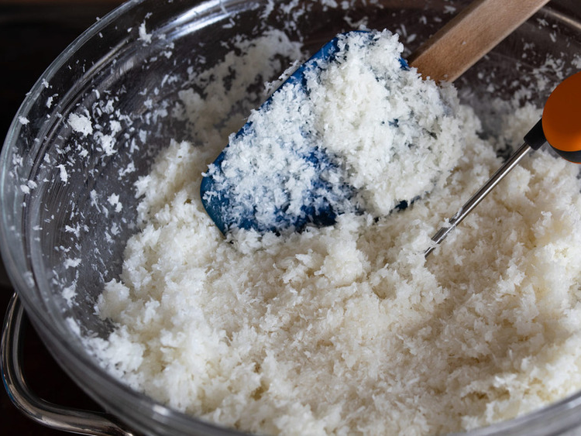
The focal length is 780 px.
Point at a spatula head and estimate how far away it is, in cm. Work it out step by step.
Pixel: (278, 166)
Edge pixels: (252, 228), (337, 36)
Size in pixels = sqrt((337 - 252)^2 + (228 - 36)^2) = 210 px
True size ≈ 7.4 cm
Distance from the camera = focal length * true size / size in pixels = 780 * 7.4 / 210 = 27.5 cm
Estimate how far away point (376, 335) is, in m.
0.248
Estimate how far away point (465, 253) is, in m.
0.268
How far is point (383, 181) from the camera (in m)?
0.275
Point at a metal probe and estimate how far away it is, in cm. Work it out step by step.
Pixel: (491, 184)
Edge pixels: (424, 255), (542, 125)
Size in pixels = sqrt((542 - 424)^2 + (255 - 125)^2) = 176 px
True size ≈ 6.0 cm
Distance from the camera = focal length * true size / size in pixels = 780 * 6.0 / 176 = 26.6 cm
